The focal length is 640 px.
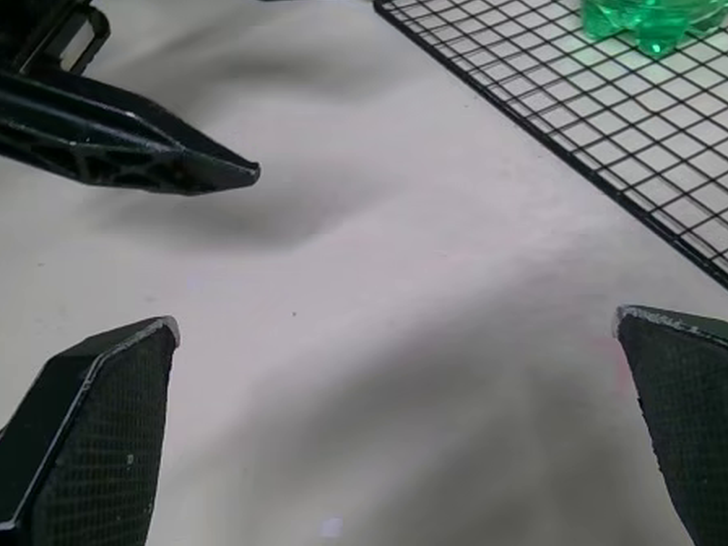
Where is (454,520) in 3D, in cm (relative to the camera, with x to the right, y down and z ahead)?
(2.1, 5.9, 15.0)

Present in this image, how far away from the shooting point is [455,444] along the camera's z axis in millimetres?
164

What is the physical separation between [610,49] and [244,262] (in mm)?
183

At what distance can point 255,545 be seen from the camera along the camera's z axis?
149mm

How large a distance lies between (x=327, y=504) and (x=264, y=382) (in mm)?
41

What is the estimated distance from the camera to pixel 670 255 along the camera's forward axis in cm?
20.3

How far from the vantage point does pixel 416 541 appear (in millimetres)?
148

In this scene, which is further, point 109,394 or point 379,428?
point 379,428

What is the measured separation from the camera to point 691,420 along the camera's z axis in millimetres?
84

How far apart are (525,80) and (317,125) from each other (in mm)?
88

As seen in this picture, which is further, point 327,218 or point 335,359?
point 327,218

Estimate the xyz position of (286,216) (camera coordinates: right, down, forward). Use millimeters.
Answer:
(-27, -19, 225)

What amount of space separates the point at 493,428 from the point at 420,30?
203 mm

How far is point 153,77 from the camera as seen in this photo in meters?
0.288

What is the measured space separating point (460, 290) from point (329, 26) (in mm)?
166

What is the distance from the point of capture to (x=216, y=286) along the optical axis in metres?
0.205

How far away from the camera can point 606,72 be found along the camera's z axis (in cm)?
26.9

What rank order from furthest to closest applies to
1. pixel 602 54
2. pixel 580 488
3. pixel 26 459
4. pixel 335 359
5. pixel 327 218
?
pixel 602 54 > pixel 327 218 > pixel 335 359 > pixel 580 488 > pixel 26 459

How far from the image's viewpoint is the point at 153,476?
0.088 metres

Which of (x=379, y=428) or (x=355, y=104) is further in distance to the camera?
(x=355, y=104)

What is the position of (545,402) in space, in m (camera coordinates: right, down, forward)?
(0.048, 0.034, 0.170)

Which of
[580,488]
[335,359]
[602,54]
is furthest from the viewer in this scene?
[602,54]
